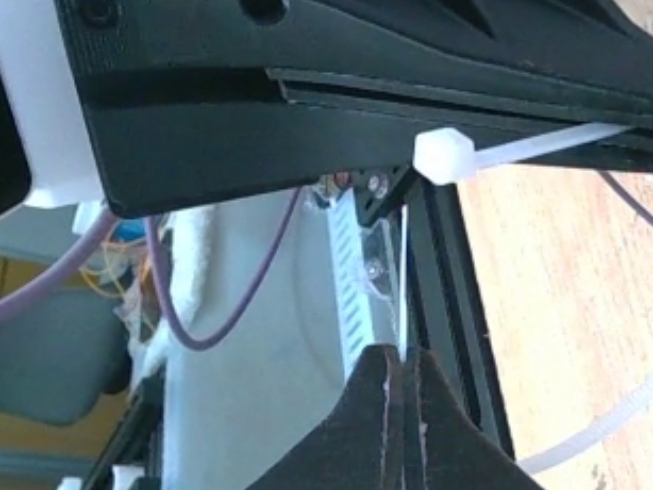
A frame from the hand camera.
Operator: Which is further off, point column 79, row 43 or point column 541, row 241?
Robot: Point column 541, row 241.
Operator: Which is further off, point column 113, row 388 or point column 330, row 292?
Robot: Point column 113, row 388.
Operator: Which is further off, point column 243, row 203 or point column 69, row 324?
Robot: Point column 69, row 324.
